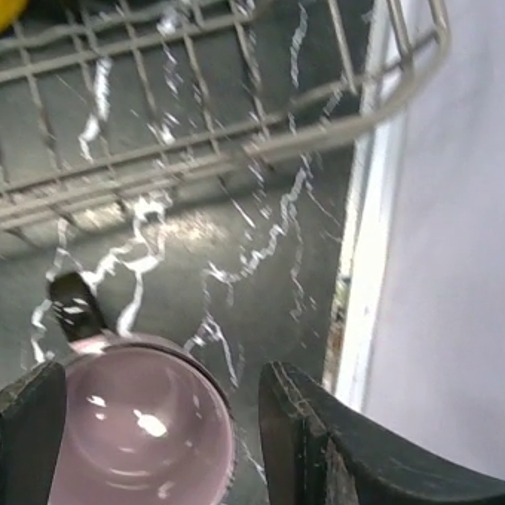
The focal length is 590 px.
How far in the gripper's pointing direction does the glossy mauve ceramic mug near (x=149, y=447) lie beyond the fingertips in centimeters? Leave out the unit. 5.8
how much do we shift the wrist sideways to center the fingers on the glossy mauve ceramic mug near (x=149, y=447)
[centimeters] left by 1.5
